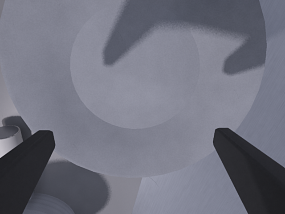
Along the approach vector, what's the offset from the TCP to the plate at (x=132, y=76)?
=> ~2.3 inches
